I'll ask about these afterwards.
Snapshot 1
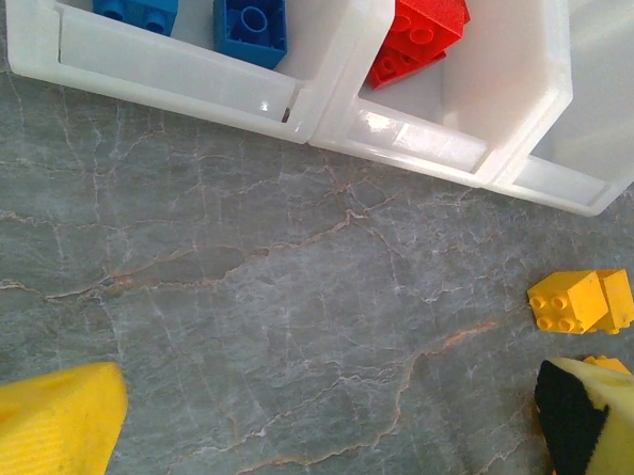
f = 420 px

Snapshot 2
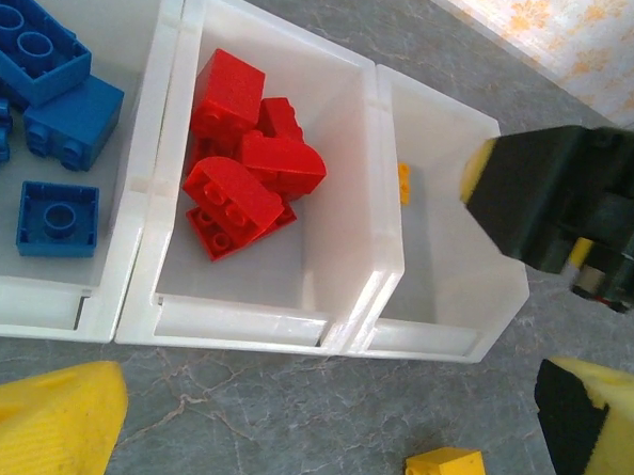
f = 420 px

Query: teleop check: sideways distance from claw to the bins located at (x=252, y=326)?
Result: Left 1.5 in
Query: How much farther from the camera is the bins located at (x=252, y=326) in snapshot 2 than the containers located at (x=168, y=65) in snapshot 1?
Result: 2.0 in
